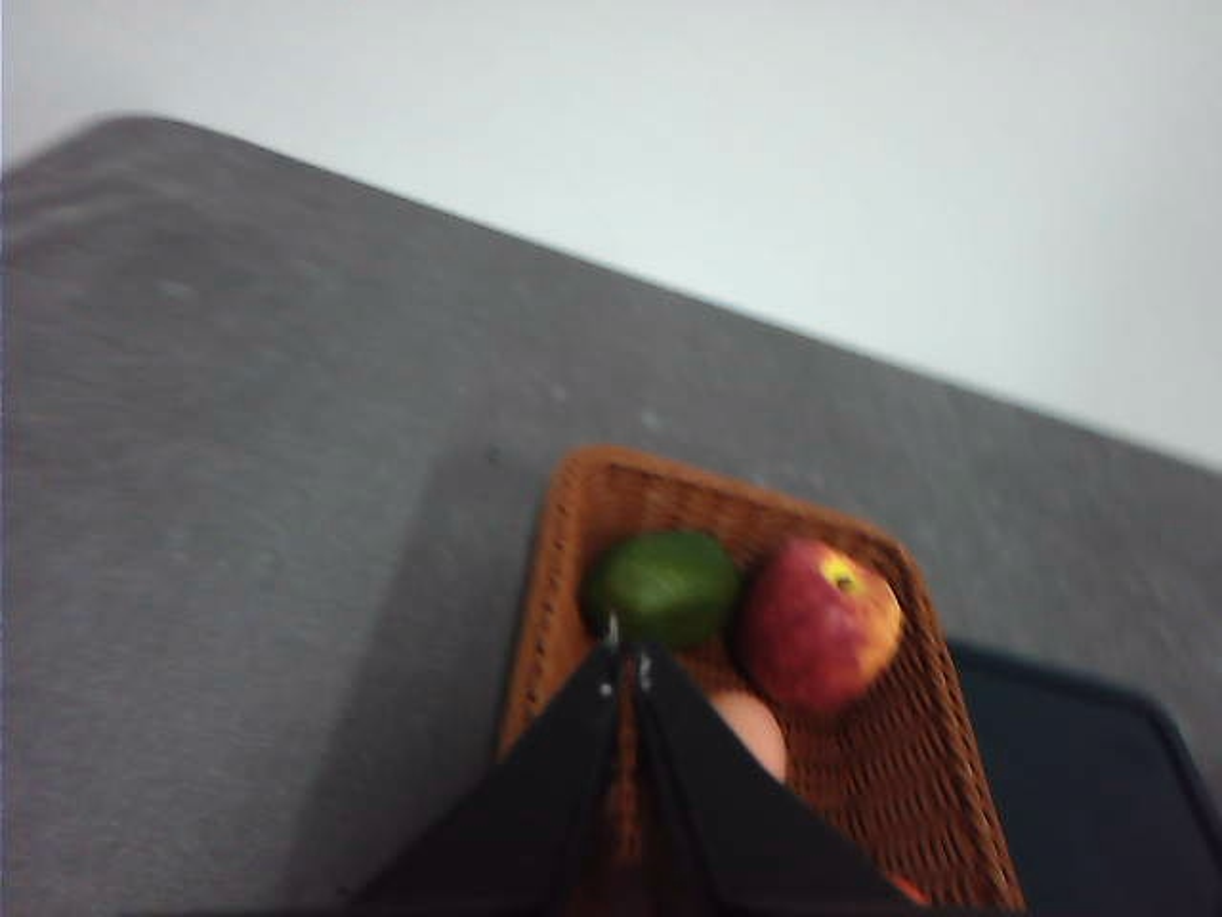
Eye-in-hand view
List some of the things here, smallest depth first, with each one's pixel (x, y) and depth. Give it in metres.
1. red apple: [818, 625]; 0.377 m
2. brown tray: [900, 772]; 0.378 m
3. green avocado: [676, 589]; 0.382 m
4. black tray: [1104, 809]; 0.449 m

